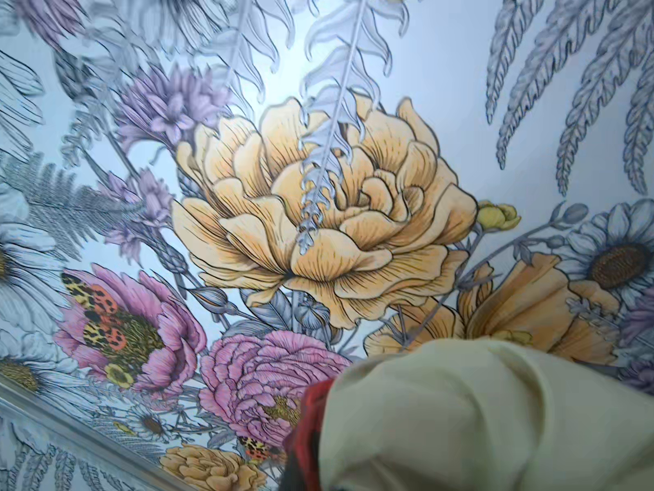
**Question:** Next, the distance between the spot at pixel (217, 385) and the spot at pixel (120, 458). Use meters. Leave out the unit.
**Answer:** 0.413

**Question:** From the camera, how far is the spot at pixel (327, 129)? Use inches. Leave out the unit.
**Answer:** 11.0

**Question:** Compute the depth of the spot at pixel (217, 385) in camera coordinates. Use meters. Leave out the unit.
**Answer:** 0.497

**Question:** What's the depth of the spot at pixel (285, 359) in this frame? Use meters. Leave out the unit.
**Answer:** 0.441

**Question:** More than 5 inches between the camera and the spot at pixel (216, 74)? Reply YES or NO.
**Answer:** YES

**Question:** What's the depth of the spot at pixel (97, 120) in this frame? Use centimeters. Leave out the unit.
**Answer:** 30.4

